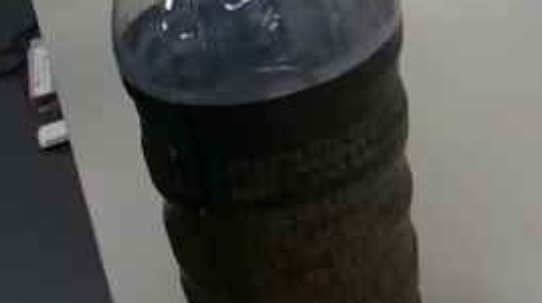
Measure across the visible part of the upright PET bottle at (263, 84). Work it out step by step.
Real size ≈ 6.0 cm
Edges: (135, 107), (396, 61)
Apparent size = √((396 − 135)² + (107 − 61)²) = 265 px
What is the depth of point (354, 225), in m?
0.189
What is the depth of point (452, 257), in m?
0.283
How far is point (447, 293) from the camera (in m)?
0.269
